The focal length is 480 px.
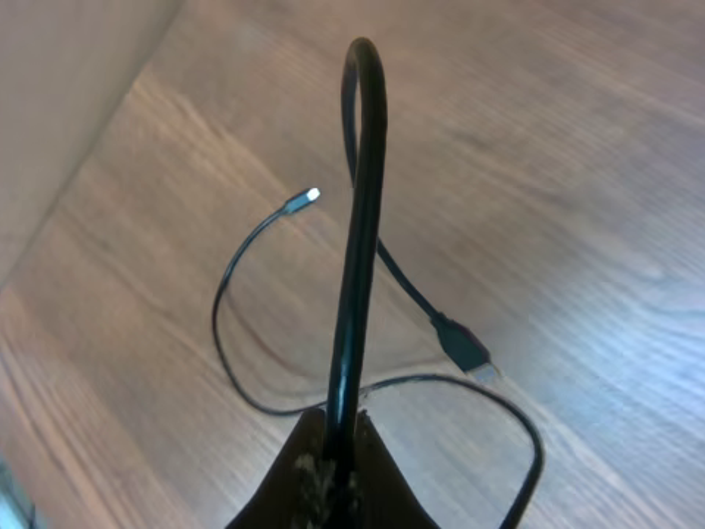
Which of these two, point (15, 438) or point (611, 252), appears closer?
point (611, 252)

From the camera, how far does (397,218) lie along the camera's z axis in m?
0.38

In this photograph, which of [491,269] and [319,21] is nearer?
[491,269]

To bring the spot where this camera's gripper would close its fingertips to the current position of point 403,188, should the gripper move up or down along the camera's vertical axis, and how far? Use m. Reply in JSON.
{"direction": "up", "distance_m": 0.094}

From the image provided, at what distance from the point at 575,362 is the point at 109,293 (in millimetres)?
419

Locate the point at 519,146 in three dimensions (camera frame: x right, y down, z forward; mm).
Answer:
(123, -88, 355)

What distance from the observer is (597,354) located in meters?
0.33

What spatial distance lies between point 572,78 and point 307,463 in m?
0.36

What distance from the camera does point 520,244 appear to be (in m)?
0.35

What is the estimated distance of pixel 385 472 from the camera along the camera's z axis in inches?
2.65

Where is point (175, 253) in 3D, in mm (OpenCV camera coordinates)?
(-166, -10, 444)

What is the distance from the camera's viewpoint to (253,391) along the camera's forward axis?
1.347 ft

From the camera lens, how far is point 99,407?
461mm

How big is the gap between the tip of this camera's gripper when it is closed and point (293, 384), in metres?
0.32

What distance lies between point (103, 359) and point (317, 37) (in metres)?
0.36

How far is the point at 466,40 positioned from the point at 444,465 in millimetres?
326

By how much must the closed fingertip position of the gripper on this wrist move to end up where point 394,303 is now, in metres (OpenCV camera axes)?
(0.036, -0.003, 0.282)

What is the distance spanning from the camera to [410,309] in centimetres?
37.3

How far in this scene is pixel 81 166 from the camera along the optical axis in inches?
19.20

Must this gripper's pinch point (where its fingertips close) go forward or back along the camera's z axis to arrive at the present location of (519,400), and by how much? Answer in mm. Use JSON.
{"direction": "forward", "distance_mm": 249}

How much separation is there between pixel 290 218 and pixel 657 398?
0.987 ft

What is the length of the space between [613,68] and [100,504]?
22.85 inches

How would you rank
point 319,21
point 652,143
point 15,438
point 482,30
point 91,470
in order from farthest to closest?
point 15,438 > point 91,470 > point 319,21 > point 482,30 > point 652,143

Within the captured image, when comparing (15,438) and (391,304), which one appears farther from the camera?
(15,438)

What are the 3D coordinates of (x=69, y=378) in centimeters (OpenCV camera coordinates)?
(-28.8, 11.6, 47.6)

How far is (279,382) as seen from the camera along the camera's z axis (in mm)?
403

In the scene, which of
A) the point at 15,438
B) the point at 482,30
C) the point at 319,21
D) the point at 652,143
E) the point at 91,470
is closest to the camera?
the point at 652,143
